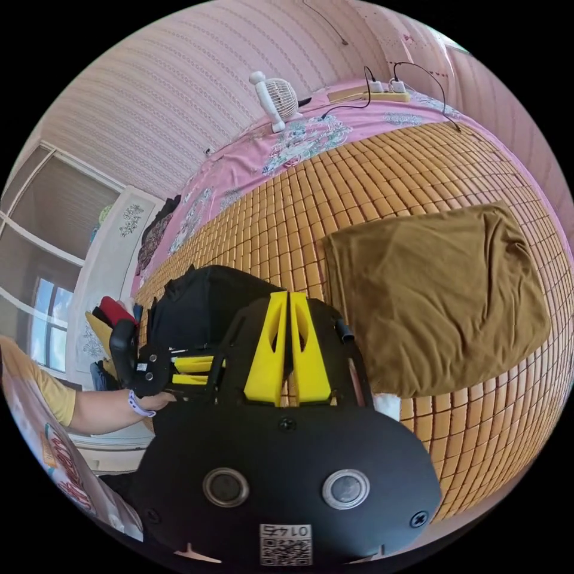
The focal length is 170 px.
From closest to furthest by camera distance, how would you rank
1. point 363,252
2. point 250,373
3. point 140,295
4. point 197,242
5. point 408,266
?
point 250,373
point 408,266
point 363,252
point 197,242
point 140,295

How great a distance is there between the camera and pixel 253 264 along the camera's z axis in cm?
34.1

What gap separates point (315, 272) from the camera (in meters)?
0.259

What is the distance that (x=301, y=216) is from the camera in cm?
30.9

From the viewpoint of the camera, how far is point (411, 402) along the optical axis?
0.447ft

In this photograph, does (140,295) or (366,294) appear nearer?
(366,294)

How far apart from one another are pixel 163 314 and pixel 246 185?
540mm

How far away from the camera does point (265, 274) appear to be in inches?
12.37

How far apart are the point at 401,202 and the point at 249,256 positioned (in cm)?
30.9

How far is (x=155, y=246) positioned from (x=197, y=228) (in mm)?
670

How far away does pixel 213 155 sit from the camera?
3.351ft

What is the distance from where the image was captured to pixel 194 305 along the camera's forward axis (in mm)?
404

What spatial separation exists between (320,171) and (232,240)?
0.896 ft

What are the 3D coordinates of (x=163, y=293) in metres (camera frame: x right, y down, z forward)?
(-0.517, 0.006, 0.592)

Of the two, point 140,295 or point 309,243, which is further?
point 140,295

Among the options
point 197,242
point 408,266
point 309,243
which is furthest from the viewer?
point 197,242

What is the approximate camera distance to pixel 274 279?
0.299 meters

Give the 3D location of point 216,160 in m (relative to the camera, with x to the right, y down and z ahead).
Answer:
(-0.479, -0.898, 0.876)

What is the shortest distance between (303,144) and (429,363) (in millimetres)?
607

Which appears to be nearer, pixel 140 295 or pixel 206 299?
pixel 206 299

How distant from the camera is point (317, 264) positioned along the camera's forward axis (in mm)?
262

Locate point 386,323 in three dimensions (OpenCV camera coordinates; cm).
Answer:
(11.5, 3.6, 17.2)

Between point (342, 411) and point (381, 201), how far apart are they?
0.295 meters
